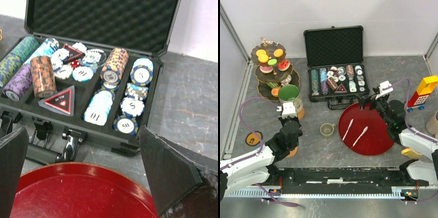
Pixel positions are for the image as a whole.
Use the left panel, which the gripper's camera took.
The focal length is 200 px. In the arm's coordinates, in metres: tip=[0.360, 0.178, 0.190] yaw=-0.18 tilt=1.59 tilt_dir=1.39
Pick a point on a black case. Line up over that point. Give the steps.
Black case: at (102, 18)
Going straight down, the gripper lands at: (88, 199)
Error right in the picture ≈ 0.036 m
Error up in the picture ≈ 0.348 m
Picture right, in the arm's axes = (cos(yaw), sin(yaw)) = (cos(-0.18), sin(-0.18)) = (0.984, -0.179)
Picture up, in the arm's axes = (-sin(yaw), cos(yaw)) = (0.179, 0.984)
Move = error right * picture right + error up * picture up = 0.036 * (0.984, -0.179) + 0.348 * (0.179, 0.984) = (0.098, 0.336) m
Target = tip + move = (0.360, 0.178) + (0.098, 0.336) = (0.458, 0.514) m
Distance to move = sqrt(0.098^2 + 0.336^2) = 0.350 m
Lined up before moving (within 0.02 m)? 0.350 >= 0.02, so no
